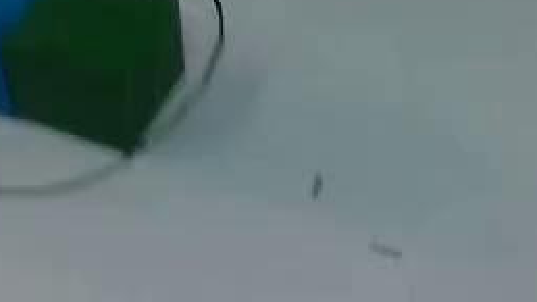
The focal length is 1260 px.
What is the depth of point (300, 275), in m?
0.441
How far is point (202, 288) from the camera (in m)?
0.437
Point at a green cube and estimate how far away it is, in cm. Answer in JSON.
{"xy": [94, 55], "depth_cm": 45.0}
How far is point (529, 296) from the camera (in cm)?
43.4
